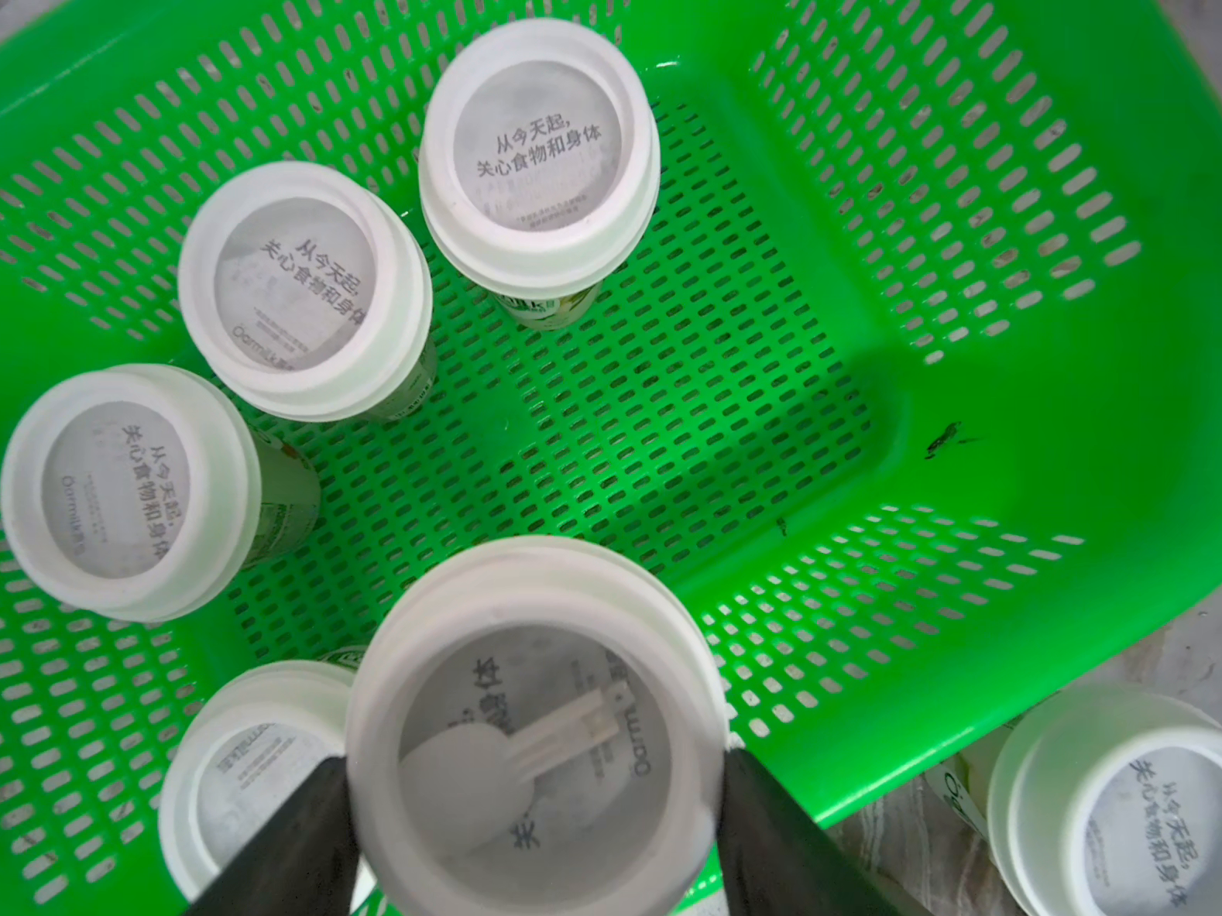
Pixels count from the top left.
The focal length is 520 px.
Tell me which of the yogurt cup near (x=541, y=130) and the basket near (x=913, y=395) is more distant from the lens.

The more distant is the basket.

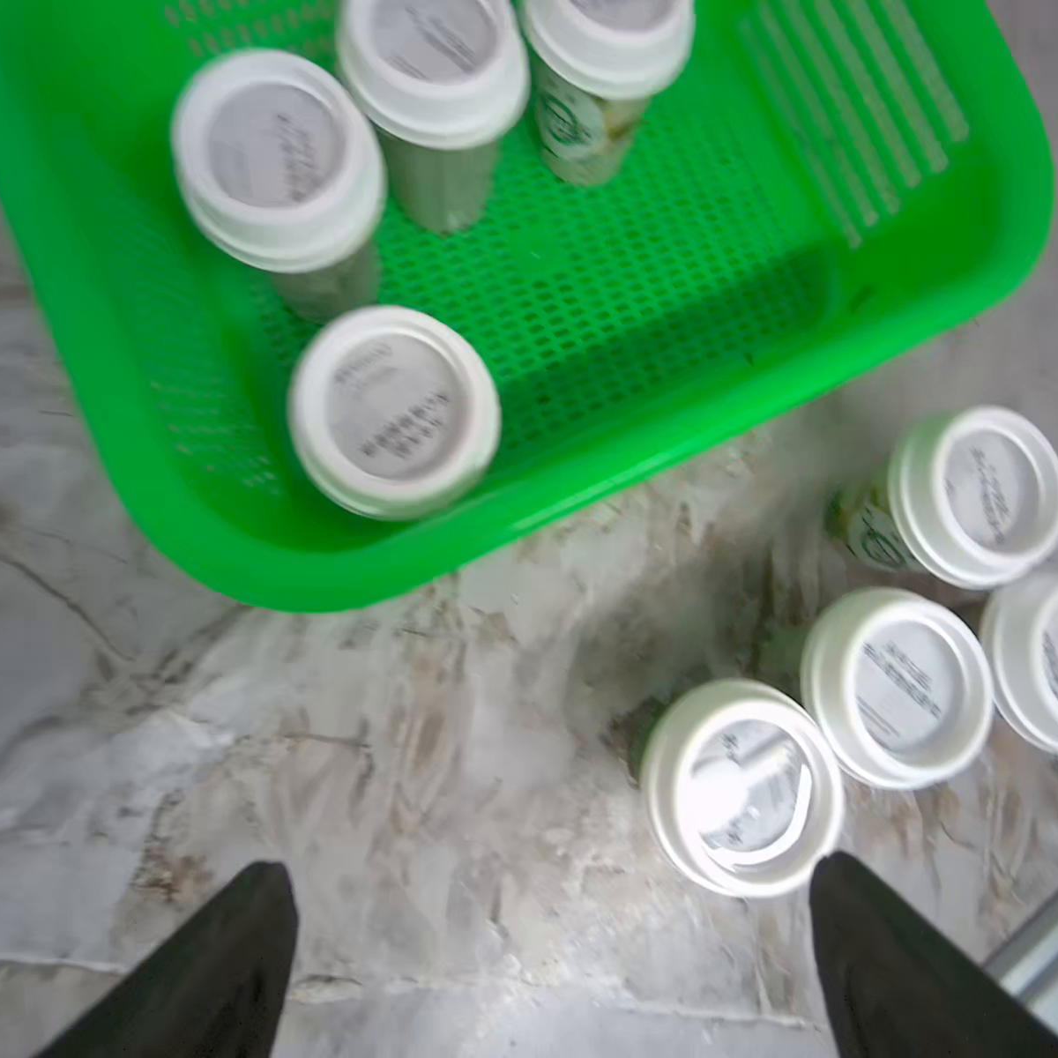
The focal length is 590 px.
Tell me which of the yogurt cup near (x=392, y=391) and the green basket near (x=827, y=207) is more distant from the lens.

The more distant is the green basket.

